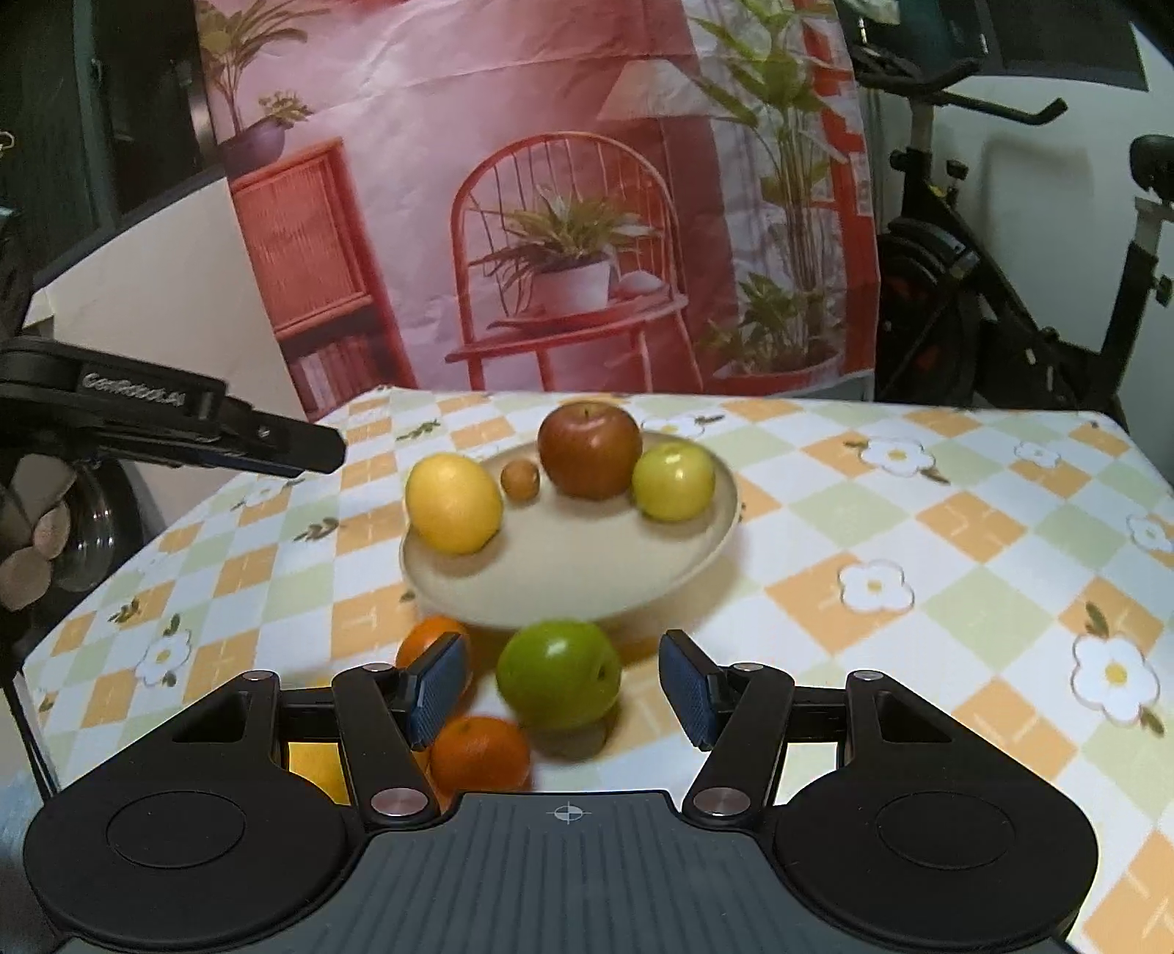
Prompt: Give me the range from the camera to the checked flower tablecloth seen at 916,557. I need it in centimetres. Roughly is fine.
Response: Roughly 24 centimetres from the viewpoint.

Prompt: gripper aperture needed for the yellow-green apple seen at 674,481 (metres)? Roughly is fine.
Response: Roughly 0.05 metres.

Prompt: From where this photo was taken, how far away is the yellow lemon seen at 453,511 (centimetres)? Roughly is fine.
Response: The yellow lemon seen at 453,511 sits about 30 centimetres away.

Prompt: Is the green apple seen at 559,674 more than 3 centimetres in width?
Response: Yes

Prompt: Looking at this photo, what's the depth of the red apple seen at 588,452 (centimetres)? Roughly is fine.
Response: The depth is 32 centimetres.

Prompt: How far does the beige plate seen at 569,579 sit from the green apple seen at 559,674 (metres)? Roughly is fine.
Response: The distance is about 0.10 metres.

